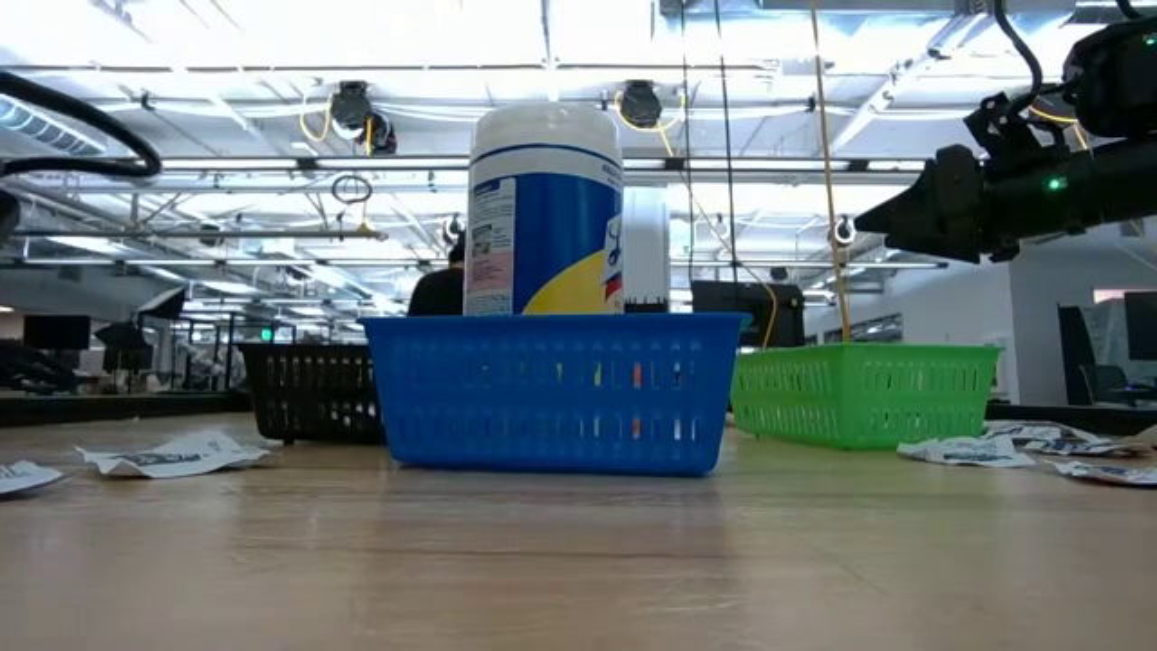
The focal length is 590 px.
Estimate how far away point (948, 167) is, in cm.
42.4
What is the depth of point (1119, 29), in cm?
41.1
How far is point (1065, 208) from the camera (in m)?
0.430
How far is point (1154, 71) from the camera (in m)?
0.400
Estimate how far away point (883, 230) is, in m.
0.494
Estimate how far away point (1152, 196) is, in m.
0.402
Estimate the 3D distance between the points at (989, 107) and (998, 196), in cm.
6.9
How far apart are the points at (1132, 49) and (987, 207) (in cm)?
13.9
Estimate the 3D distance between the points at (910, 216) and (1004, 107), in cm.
9.8
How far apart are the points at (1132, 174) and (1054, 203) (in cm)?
4.4
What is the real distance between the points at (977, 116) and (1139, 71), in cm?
9.3
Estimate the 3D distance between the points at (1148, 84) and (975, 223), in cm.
14.2
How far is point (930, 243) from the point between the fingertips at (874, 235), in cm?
5.5
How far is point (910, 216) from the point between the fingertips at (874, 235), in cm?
6.8
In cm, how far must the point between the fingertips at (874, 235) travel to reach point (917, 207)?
7.2
